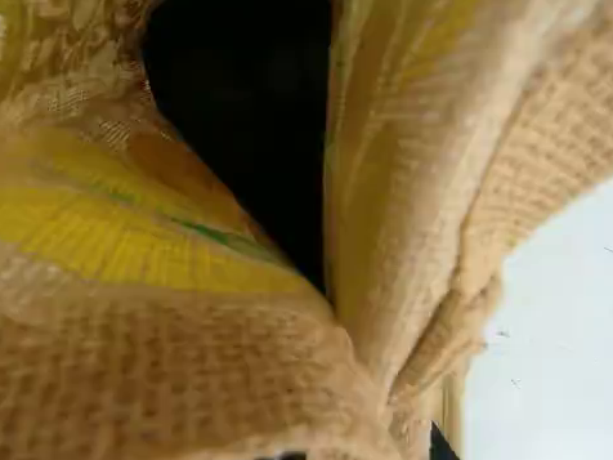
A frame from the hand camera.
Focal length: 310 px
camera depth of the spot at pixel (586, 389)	401 mm
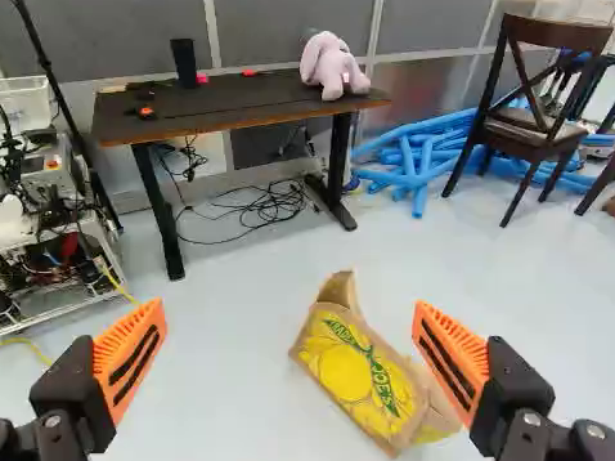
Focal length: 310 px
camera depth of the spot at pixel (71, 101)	1302 mm
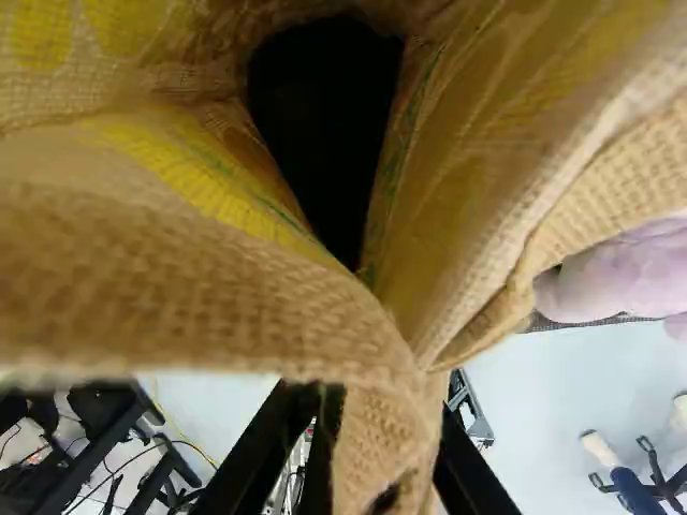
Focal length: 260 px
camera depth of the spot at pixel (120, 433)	1300 mm
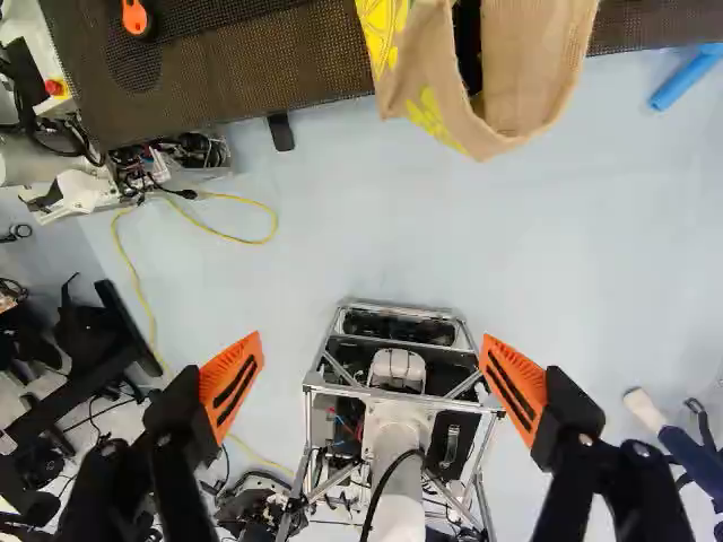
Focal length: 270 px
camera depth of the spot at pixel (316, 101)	394 mm
